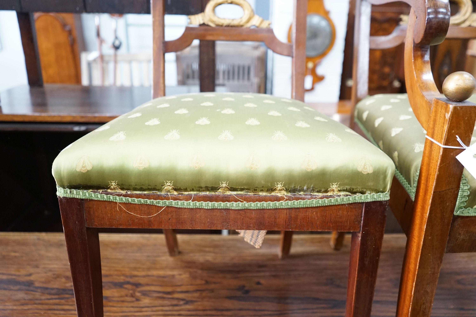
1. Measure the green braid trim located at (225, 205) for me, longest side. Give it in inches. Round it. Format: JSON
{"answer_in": 19}
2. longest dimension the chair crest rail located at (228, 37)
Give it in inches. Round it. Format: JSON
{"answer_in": 11}
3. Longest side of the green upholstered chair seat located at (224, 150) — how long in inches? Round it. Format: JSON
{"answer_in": 19}
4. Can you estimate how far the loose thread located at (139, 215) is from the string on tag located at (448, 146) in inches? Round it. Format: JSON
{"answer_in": 18}
